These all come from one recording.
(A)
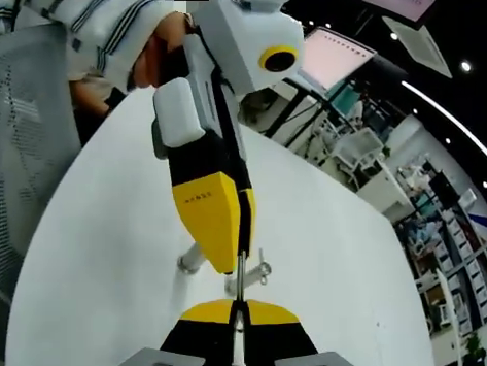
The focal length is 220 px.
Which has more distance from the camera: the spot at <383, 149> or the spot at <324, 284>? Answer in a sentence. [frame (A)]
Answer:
Ranking the spot at <324, 284> and the spot at <383, 149> by depth, the farther comes out as the spot at <383, 149>.
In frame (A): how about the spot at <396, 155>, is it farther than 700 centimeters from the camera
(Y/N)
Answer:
N.
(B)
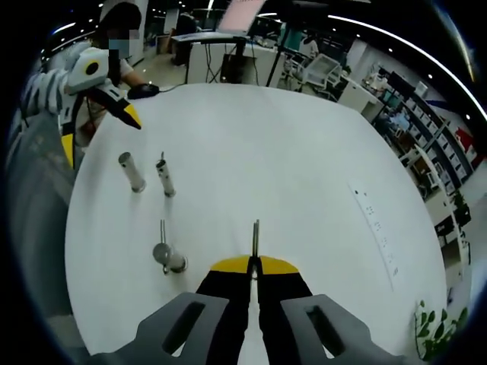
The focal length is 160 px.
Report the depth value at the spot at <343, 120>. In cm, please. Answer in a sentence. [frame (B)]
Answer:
The camera sees the spot at <343, 120> at a depth of 54.9 centimeters.
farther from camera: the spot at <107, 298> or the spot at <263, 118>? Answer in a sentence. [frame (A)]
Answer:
Given the spot at <107, 298> and the spot at <263, 118>, the farther one from the lens is the spot at <263, 118>.
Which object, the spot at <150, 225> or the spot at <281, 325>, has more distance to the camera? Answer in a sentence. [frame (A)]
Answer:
Between the spot at <150, 225> and the spot at <281, 325>, the greater distance from the camera belongs to the spot at <150, 225>.
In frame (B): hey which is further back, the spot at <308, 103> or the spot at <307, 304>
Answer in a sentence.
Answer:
Looking at the spot at <308, 103> and the spot at <307, 304>, the one further back is the spot at <308, 103>.
